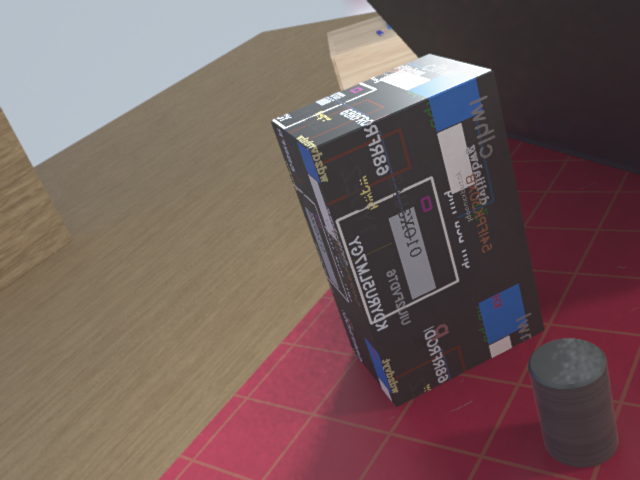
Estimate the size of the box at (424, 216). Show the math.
Real size ≈ 17.6 cm
Endpoints: (375, 77), (478, 364)
Size in the image = √((478 − 375)² + (364 − 77)²) = 305 px
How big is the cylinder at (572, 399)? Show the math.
Real size ≈ 6.0 cm
Endpoints: (563, 339), (584, 466)
Size in the image = √((584 − 563)² + (466 − 339)²) = 129 px
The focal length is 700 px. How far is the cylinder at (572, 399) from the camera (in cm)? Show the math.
Depth = focal length × real size ÷ size in the image = 700 × 6.0 ÷ 129 = 32.6 cm
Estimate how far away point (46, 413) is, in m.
2.058
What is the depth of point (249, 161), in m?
3.407
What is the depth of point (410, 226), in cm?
36.3
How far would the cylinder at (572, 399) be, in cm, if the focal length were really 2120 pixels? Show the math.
Depth = focal length × real size ÷ size in the image = 2120 × 6.0 ÷ 129 = 98.6 cm
